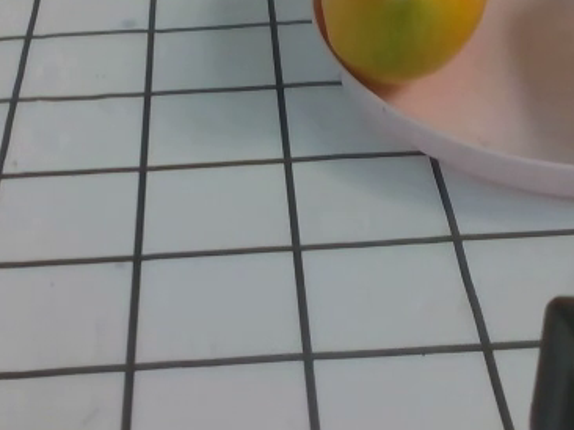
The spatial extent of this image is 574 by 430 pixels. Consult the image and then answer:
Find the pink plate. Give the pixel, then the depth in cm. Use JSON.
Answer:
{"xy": [538, 138], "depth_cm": 31.3}

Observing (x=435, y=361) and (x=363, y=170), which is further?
(x=363, y=170)

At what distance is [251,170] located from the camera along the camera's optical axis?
1.024ft

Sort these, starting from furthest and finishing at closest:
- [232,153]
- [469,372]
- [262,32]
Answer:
[262,32], [232,153], [469,372]

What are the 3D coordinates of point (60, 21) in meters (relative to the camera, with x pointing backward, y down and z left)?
(-0.379, -0.079, 0.092)

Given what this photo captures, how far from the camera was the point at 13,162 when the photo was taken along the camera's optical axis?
321mm

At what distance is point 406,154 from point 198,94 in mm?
81

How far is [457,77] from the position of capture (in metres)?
0.337

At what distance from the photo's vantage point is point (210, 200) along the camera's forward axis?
303 mm

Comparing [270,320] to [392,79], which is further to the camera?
[392,79]

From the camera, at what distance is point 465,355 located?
10.15 inches

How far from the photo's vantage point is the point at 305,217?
0.971 ft

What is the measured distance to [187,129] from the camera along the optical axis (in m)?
0.328

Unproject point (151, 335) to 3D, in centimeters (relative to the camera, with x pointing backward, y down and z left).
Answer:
(-26.7, 3.4, 3.8)

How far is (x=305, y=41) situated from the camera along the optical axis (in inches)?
14.20

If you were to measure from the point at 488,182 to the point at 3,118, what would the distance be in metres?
0.171

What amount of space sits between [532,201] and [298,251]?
0.074m

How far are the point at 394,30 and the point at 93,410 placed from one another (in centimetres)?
14.2
